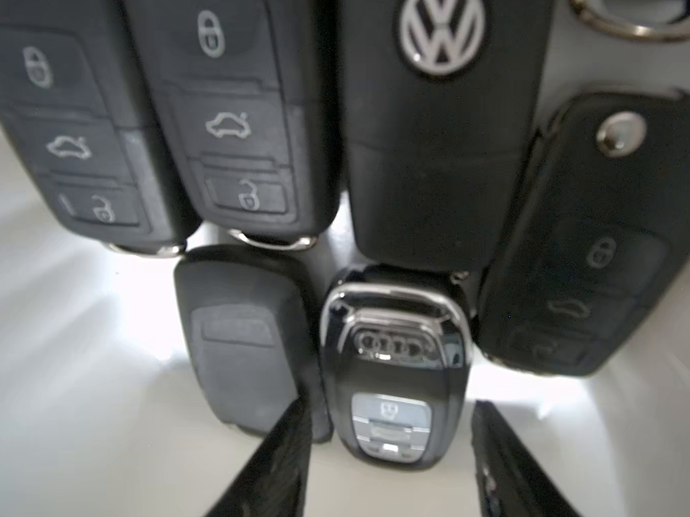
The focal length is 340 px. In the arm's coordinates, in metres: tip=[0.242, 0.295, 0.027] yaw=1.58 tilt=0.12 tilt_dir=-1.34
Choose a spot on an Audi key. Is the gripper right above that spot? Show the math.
Audi key: pixel (396, 365)
Going straight down, the gripper lands at: (398, 414)
Error right in the picture ~ 0.000 m
Error up in the picture ~ 0.021 m
Picture right, in the arm's axes = (cos(yaw), sin(yaw)) = (cos(1.58), sin(1.58)) = (-0.009, 1.000)
Picture up, in the arm's axes = (-sin(yaw), cos(yaw)) = (-1.000, -0.009)
Move = error right * picture right + error up * picture up = 0.000 * (-0.009, 1.000) + 0.021 * (-1.000, -0.009) = (-0.021, 0.000) m
Goal = tip + move = (0.242, 0.295) + (-0.021, 0.000) = (0.221, 0.295) m
Length of the move = sqrt((-0.021)**2 + 0.000**2) = 0.021 m
Lined up (within 0.02 m)? 0.021 >= 0.02, so no
